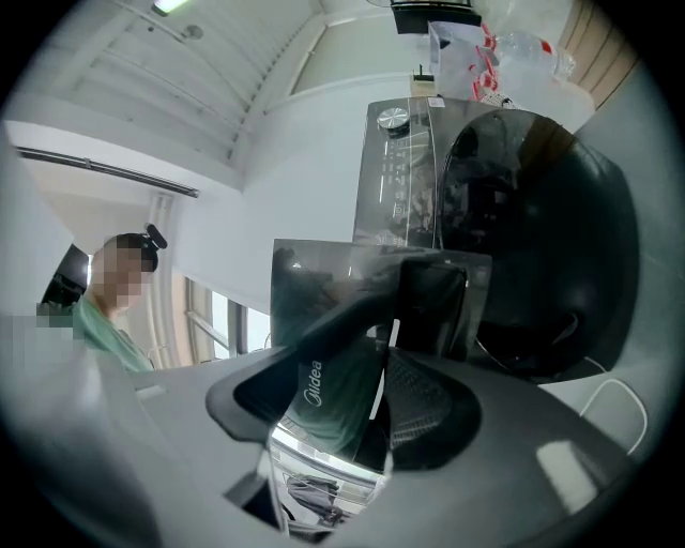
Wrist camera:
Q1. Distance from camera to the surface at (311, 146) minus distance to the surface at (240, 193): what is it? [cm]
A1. -31

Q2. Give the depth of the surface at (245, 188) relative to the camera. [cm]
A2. 151

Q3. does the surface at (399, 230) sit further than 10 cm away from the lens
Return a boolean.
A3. true

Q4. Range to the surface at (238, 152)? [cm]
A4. 150

